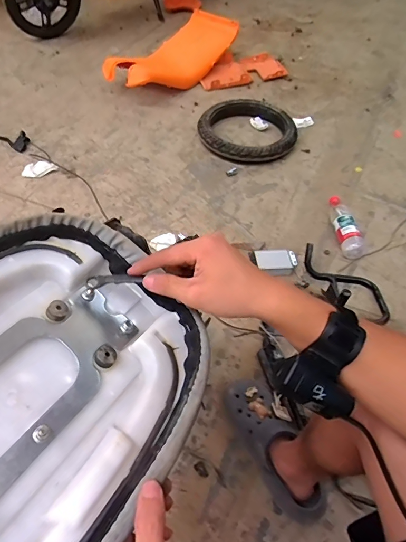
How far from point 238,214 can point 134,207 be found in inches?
12.96

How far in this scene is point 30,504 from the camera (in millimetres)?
298

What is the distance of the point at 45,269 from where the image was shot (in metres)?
0.39

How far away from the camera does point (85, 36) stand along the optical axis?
1.74 metres

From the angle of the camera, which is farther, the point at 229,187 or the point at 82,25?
the point at 82,25

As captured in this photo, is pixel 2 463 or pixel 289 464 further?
pixel 289 464

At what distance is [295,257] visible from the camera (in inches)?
41.77

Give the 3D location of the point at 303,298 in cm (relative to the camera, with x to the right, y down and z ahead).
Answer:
(9.5, 2.5, 36.1)

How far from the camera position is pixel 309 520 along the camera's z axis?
0.73m

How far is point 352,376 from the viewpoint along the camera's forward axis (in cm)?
35.8

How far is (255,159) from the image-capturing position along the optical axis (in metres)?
1.28

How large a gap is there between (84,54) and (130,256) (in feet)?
5.23

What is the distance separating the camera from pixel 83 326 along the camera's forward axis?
0.39 metres

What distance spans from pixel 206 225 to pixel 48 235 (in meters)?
0.78

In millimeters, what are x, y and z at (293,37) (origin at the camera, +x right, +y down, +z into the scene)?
(409, -1052, 1651)

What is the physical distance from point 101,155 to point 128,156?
0.10 metres

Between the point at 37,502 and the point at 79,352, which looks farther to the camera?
the point at 79,352

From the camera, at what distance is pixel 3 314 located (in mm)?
358

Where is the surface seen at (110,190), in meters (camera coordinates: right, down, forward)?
(-0.303, -0.266, 1.204)

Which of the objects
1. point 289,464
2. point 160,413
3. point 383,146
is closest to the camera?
point 160,413

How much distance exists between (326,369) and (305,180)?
3.359 ft

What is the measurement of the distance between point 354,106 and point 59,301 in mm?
1455

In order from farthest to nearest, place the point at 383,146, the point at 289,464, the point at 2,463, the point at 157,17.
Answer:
the point at 157,17 > the point at 383,146 > the point at 289,464 > the point at 2,463
